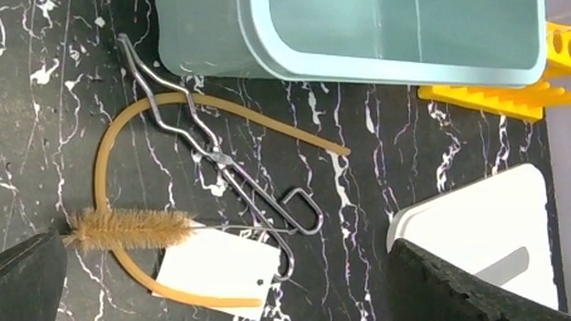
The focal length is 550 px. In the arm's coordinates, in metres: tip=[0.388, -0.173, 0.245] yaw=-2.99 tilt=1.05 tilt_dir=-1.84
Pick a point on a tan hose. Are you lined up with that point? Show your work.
Tan hose: pixel (170, 97)
Spot straight below the gripper: (10, 217)
Gap right in the picture ≈ 0.107 m
Gap up in the picture ≈ 0.085 m
Picture right, in the arm's axes = (cos(yaw), sin(yaw)) = (cos(-2.99), sin(-2.99)) = (-0.989, -0.151)
Picture up, in the arm's axes = (-sin(yaw), cos(yaw)) = (0.151, -0.989)
Move = gap right × picture right + gap up × picture up = 0.107 × (-0.989, -0.151) + 0.085 × (0.151, -0.989) = (-0.093, -0.100) m
New position = tip + move = (0.388, -0.173) + (-0.093, -0.100) = (0.295, -0.273) m
Distance to move = √((-0.093)² + (-0.100)²) = 0.137 m
Lined up (within 0.02 m)? 0.137 ≥ 0.02, so no
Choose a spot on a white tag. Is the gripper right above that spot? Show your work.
White tag: pixel (221, 266)
Spot straight below the gripper: (10, 217)
Gap right in the picture ≈ 0.153 m
Gap up in the picture ≈ -0.039 m
Picture right, in the arm's axes = (cos(yaw), sin(yaw)) = (cos(-2.99), sin(-2.99)) = (-0.989, -0.151)
Picture up, in the arm's axes = (-sin(yaw), cos(yaw)) = (0.151, -0.989)
Move = gap right × picture right + gap up × picture up = 0.153 × (-0.989, -0.151) + (-0.039) × (0.151, -0.989) = (-0.157, 0.015) m
New position = tip + move = (0.388, -0.173) + (-0.157, 0.015) = (0.231, -0.158) m
Distance to move = √((-0.157)² + 0.015²) = 0.158 m
Lined up (within 0.02 m)? 0.158 ≥ 0.02, so no
